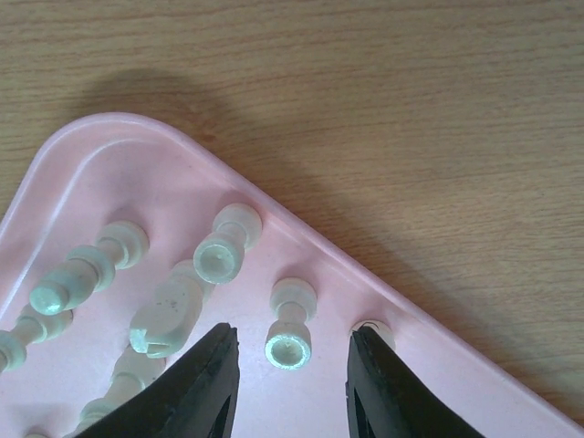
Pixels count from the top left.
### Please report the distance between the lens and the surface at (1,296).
It's 13.6 cm away.

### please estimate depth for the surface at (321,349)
13.9 cm or so.

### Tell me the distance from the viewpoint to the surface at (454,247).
12.7 cm, roughly.

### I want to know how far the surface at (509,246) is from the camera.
I'd estimate 12.6 cm.

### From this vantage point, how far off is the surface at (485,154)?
11.7 cm from the camera.

